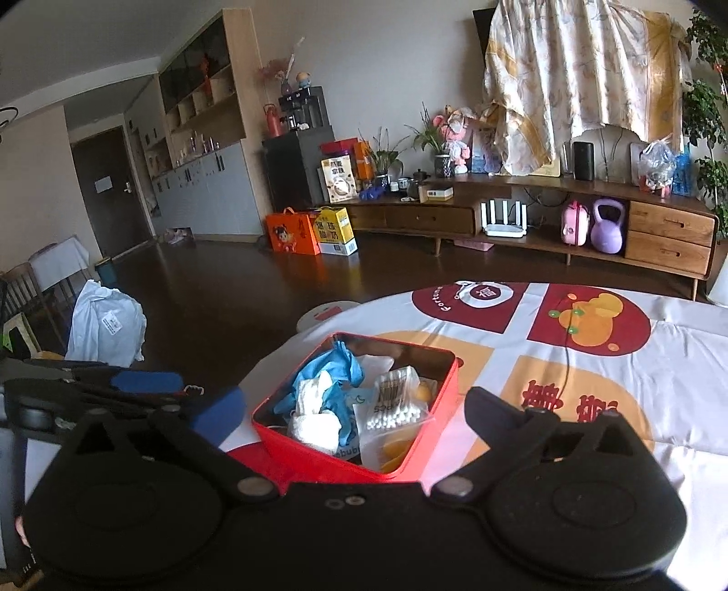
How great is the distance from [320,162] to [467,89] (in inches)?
46.89

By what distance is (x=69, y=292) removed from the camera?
295.5 centimetres

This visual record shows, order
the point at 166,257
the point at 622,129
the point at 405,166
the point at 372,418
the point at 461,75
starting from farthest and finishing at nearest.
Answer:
the point at 166,257
the point at 405,166
the point at 461,75
the point at 622,129
the point at 372,418

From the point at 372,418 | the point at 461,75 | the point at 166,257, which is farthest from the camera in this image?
the point at 166,257

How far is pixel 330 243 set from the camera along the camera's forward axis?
2.334 m

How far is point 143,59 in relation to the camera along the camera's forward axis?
2647 mm

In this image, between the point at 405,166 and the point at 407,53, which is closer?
the point at 407,53

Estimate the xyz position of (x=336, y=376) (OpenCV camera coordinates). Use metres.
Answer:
(-0.024, 0.080, 0.405)

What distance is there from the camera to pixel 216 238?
356.4 centimetres

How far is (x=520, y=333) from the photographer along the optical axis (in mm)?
489

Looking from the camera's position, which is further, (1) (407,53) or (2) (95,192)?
(2) (95,192)

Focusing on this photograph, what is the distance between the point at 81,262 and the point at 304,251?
1888mm

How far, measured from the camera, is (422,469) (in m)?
0.315

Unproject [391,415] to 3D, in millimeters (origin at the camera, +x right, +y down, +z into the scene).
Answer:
(33, 101, 314)

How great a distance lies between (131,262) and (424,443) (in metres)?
4.826

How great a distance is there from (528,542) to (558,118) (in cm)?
193.7

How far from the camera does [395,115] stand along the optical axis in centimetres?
200.7

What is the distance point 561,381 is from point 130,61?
4.791 metres

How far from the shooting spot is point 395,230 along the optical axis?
82.99 inches

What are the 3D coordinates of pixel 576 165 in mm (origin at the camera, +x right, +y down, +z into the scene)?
(1183, -781, 1424)

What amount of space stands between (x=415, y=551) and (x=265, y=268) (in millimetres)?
2534

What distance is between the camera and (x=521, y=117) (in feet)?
4.688

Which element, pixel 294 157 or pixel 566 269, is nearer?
pixel 566 269
